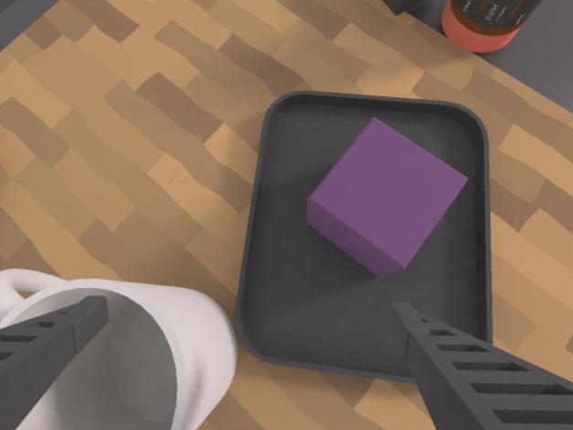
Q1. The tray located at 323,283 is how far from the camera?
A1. Approximately 0.197 metres.

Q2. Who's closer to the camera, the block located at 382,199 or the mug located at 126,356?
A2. The block is closest.

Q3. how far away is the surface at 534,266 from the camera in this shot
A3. Looks like 0.197 metres.

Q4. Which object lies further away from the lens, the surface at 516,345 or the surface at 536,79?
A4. The surface at 536,79 is deeper.

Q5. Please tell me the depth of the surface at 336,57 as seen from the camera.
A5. 0.237 metres or so.

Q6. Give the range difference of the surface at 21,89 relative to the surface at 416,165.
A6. It's 0.085 metres farther away.

